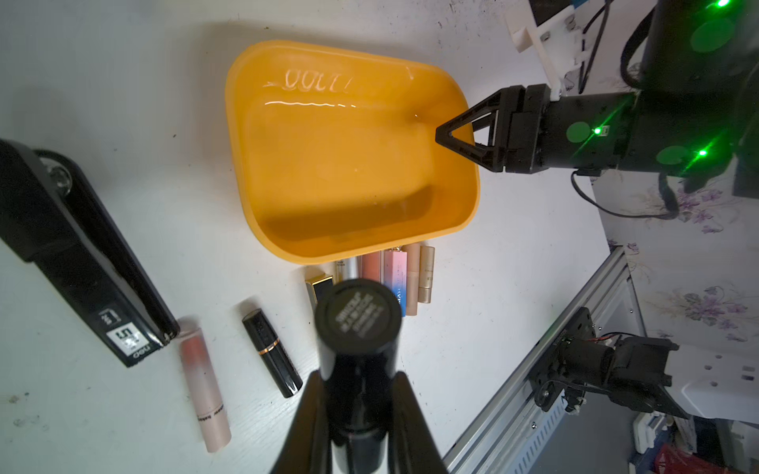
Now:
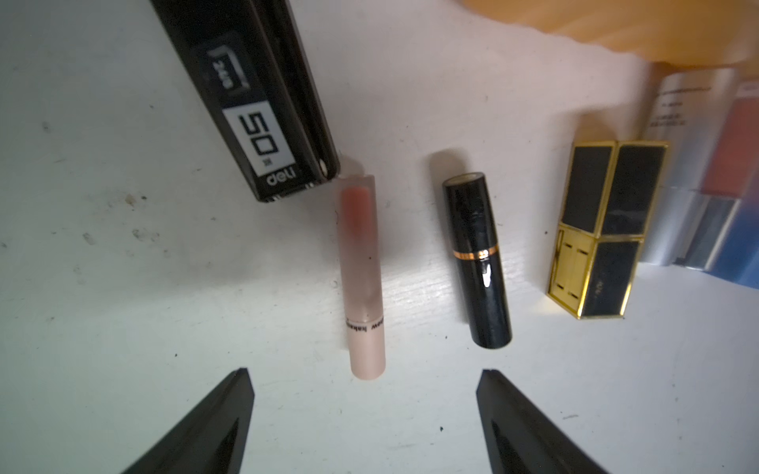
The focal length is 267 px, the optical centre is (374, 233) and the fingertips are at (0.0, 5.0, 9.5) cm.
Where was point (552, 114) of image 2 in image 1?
[292, 270]
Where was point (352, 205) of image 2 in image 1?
[189, 348]
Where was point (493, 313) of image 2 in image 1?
[286, 375]
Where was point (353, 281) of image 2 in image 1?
[197, 389]
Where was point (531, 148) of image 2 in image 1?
[287, 287]
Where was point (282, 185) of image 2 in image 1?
[142, 355]
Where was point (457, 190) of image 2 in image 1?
[247, 322]
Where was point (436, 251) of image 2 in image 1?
[250, 353]
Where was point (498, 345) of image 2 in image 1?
[296, 391]
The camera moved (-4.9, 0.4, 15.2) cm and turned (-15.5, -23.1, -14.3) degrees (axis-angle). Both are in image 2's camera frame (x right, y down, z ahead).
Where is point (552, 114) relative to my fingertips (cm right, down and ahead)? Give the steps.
Match in image 1: (292, 270)
Lens distortion: small
Without the rotation = (292, 270) rotated by (15.5, 23.1, 14.3) degrees = (404, 190)
Parallax in x = 404 - 552 = -148 px
Pixels from centre = 404 - 374 = 30 px
Depth = (focal length · move right - pixels from centre · move ahead) / parallax = (267 · (-4.9) - 30 · 15.2) / (-148) = (-1308.3 - 456) / (-148) = -1764.3 / (-148) = 11.9 cm
Right of the camera ≈ 8.0 cm
Down from the camera ≈ -5.0 cm
Offset = (right, down, depth) - fingertips = (8.0, -5.0, 11.9) - (0.0, 5.0, 9.5) = (8.0, -10.0, 2.4) cm
Between the fingers? no
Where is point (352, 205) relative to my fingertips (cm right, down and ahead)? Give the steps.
Match in image 1: (189, 348)
Lens distortion: small
Without the rotation = (189, 348) rotated by (15.5, 23.1, 14.3) degrees = (315, 231)
Parallax in x = 315 - 352 = -37 px
Pixels from centre = 315 - 374 = -59 px
Depth = (focal length · move right - pixels from centre · move ahead) / parallax = (267 · (-4.9) - (-59) · 15.2) / (-37) = (-1308.3 - (-896.8)) / (-37) = -411.5 / (-37) = 11.1 cm
Right of the camera = (x - centre x) · depth / focal length = (352 - 374) · 11.1 / 267 = -0.9 cm
Down from the camera = (y - centre y) · depth / focal length = (205 - 233) · 11.1 / 267 = -1.2 cm
Offset = (right, down, depth) - fingertips = (-0.9, -1.2, 11.1) - (0.0, 5.0, 9.5) = (-0.9, -6.2, 1.6) cm
Between the fingers? no
